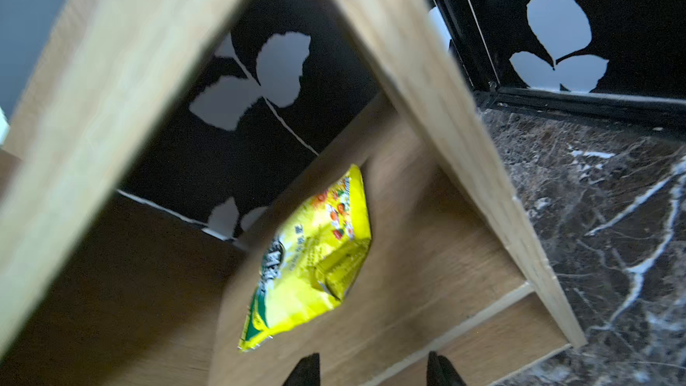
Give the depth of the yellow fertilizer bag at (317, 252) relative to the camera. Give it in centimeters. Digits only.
20.1
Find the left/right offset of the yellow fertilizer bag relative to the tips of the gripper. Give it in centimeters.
left by 4.2
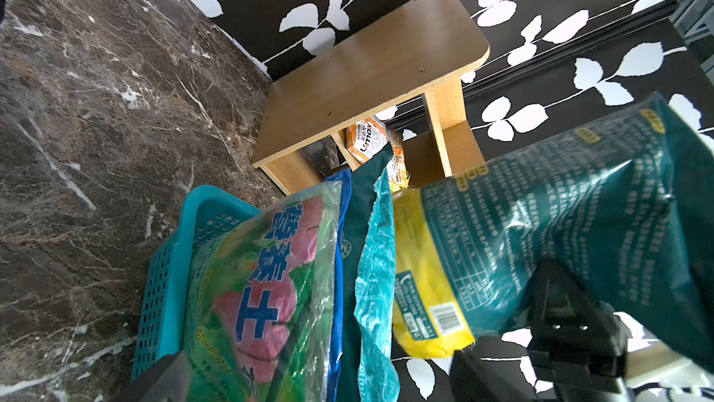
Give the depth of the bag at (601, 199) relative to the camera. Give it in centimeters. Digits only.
22.6
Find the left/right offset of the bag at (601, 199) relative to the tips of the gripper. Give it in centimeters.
right by 23.4
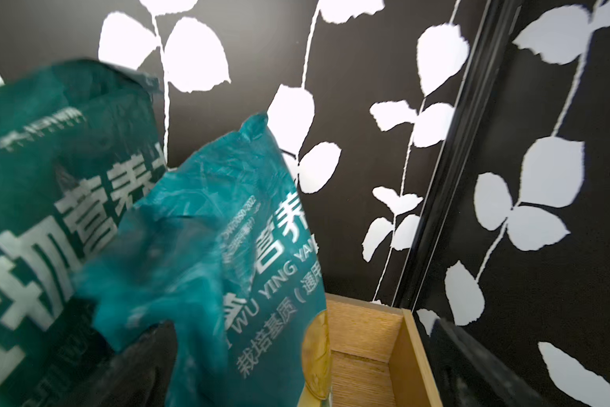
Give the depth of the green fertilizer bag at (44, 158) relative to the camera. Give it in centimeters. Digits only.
11.3
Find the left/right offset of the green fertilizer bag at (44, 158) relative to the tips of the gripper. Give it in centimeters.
left by 11.1
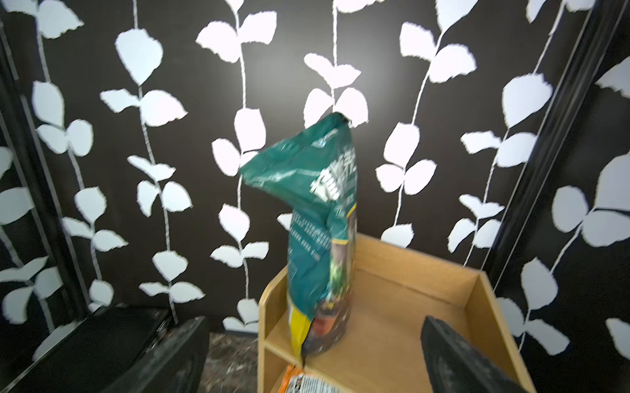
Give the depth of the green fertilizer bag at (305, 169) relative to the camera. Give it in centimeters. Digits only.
22.7
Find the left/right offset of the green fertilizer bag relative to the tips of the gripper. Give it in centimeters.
left by 0.9
